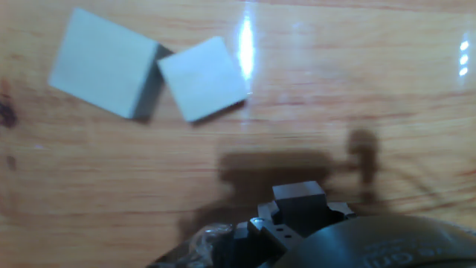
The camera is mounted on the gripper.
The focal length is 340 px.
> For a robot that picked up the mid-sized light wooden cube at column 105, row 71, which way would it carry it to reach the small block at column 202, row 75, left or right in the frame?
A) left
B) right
B) right
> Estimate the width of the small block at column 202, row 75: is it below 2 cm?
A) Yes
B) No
B) No
